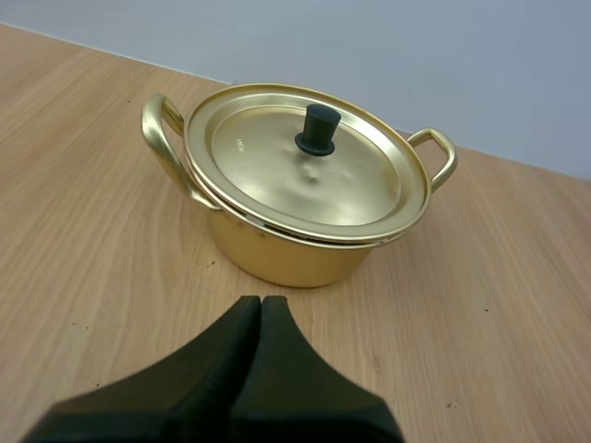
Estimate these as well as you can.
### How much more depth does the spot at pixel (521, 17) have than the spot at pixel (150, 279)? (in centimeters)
15.4 centimeters

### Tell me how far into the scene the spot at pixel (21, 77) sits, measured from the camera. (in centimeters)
33.4 centimeters

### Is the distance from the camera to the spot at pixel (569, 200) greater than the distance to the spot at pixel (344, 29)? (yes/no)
yes

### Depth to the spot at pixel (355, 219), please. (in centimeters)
20.7 centimeters

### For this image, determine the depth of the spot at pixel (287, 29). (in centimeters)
39.0 centimeters

